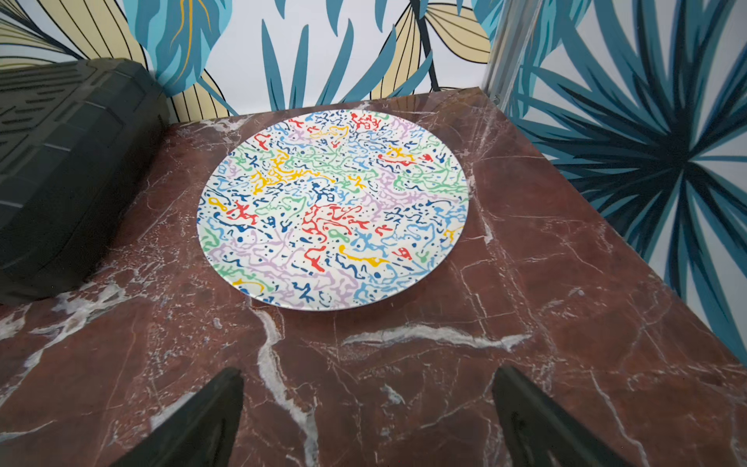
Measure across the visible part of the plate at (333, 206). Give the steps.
Physical span ~ 24.6 cm
Edge pixels: (197, 229), (467, 190)
Apparent span = sqrt((467 - 197)**2 + (229 - 190)**2) = 273 px
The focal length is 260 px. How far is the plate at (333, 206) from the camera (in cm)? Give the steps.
Depth = focal length * physical span / apparent span = 260 * 24.6 / 273 = 23.4 cm
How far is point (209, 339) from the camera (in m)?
0.189
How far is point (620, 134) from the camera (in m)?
0.269
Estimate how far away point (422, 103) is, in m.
0.386
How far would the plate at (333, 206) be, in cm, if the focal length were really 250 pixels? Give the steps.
Depth = focal length * physical span / apparent span = 250 * 24.6 / 273 = 22.5 cm
